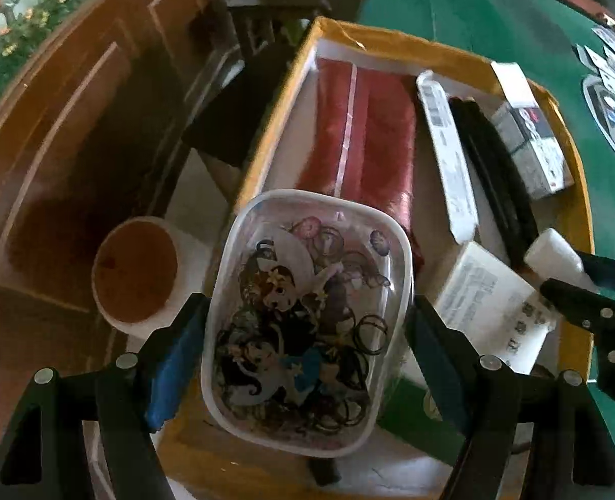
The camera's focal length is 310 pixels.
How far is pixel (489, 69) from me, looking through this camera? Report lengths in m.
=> 0.194 m
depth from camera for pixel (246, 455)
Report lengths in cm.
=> 14.5 cm
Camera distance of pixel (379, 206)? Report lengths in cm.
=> 17.0 cm
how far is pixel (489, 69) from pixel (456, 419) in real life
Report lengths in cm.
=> 25.3 cm
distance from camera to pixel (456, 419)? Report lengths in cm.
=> 6.9 cm
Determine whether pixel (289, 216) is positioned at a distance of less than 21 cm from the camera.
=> yes
